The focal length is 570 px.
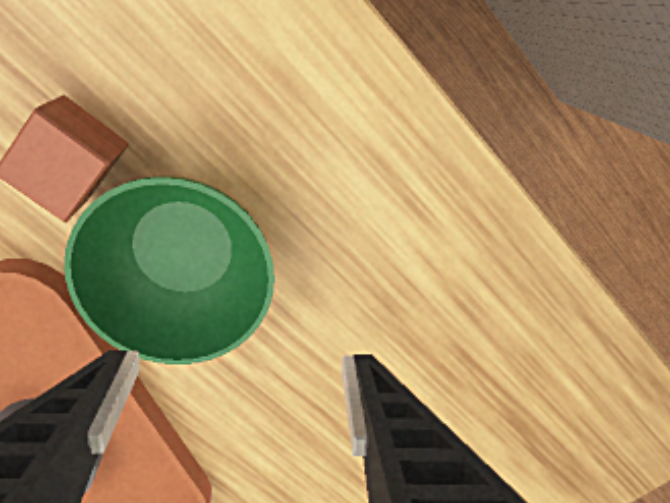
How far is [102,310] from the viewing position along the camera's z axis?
289 millimetres

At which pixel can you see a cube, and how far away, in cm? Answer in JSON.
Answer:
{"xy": [60, 157], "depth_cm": 24.7}

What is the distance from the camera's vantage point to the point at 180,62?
271 millimetres

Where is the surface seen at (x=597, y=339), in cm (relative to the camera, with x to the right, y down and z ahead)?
(15.7, 5.3, 35.8)

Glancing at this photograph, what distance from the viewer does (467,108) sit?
0.93 metres

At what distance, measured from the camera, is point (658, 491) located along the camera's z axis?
4.331ft

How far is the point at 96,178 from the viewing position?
0.829ft

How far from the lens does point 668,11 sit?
0.46 meters

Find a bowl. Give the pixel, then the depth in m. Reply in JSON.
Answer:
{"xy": [170, 269], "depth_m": 0.311}

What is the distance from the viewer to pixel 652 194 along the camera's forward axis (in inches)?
40.09

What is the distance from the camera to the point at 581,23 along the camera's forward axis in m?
0.62
